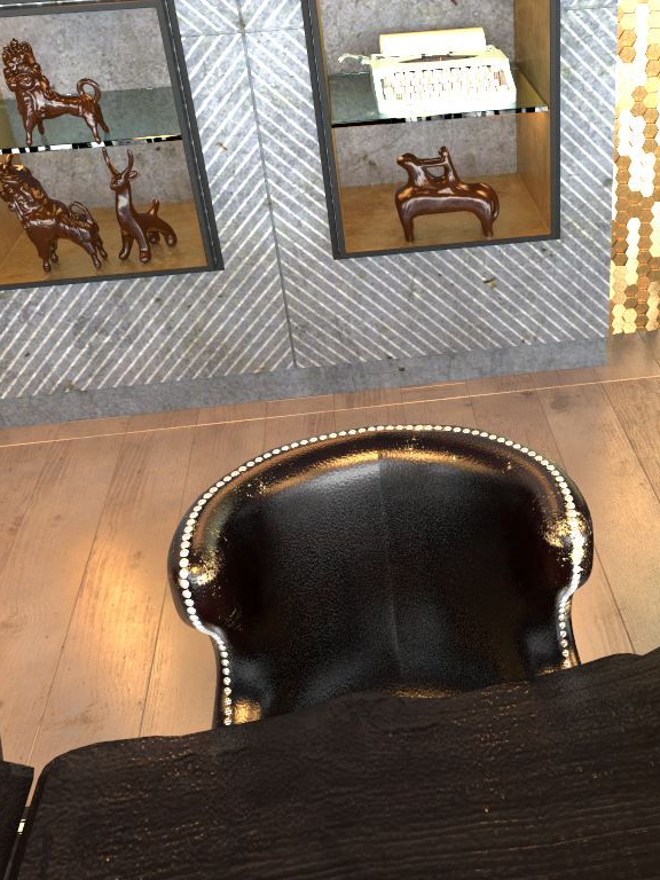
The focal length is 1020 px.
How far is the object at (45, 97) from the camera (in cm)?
294.5
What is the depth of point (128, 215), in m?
3.173
